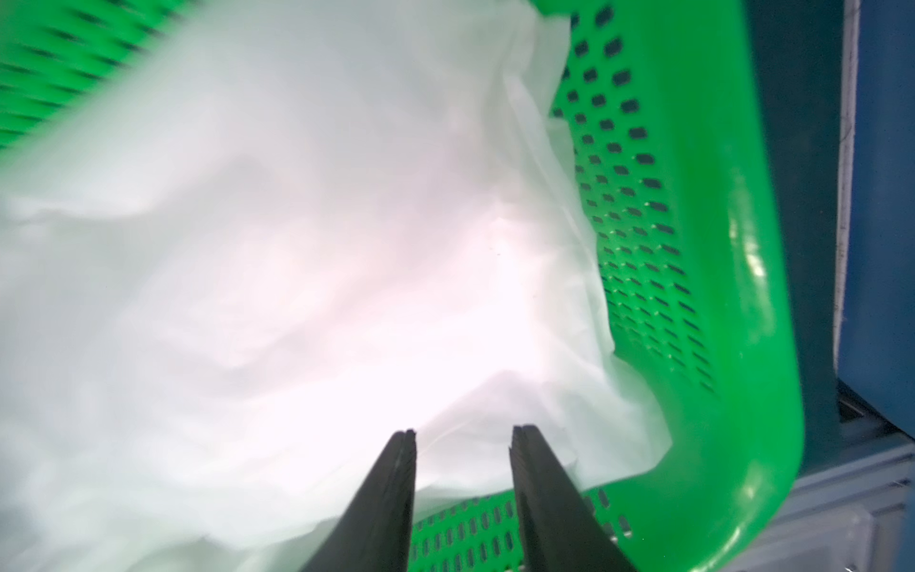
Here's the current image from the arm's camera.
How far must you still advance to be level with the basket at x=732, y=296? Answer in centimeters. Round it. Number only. 2
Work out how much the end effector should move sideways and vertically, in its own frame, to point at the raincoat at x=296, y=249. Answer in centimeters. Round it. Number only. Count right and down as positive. (-7, -4)
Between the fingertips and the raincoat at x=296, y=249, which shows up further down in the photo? the fingertips
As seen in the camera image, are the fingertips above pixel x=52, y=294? no
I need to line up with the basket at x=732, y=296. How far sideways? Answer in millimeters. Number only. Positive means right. 79
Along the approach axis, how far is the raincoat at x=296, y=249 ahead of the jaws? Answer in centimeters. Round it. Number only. 7
